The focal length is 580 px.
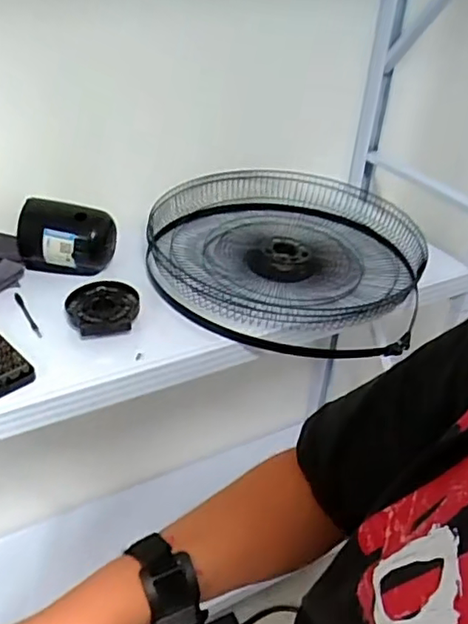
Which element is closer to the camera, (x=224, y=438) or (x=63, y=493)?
(x=63, y=493)

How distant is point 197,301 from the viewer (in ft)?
3.05

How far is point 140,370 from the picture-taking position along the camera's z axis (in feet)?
2.81

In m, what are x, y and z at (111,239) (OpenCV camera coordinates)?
(-0.209, -0.122, 0.997)

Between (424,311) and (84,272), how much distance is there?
2.154 ft

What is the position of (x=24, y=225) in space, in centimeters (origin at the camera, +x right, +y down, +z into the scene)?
(-36.4, -15.0, 101.8)

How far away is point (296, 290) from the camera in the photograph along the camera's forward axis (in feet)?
3.40

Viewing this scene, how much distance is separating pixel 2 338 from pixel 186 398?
661mm

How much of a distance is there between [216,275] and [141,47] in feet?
1.24

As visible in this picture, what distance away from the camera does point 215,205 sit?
1.23m

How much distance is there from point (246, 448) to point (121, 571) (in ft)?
4.42

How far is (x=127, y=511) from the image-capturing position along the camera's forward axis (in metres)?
1.63

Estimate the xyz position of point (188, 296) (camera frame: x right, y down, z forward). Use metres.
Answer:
(-0.072, -0.024, 0.930)

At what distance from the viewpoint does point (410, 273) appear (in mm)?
1072

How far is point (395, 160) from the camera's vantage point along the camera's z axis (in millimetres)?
1430

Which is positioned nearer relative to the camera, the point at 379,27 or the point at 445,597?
the point at 445,597

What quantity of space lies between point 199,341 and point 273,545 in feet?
1.64

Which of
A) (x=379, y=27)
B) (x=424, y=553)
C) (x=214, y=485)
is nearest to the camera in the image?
(x=424, y=553)

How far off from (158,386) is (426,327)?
590 millimetres

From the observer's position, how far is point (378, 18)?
4.407ft

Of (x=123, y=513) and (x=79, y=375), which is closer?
(x=79, y=375)

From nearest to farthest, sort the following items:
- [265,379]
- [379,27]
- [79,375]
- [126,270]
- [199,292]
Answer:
[79,375] → [199,292] → [126,270] → [379,27] → [265,379]

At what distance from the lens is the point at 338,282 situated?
3.484 ft
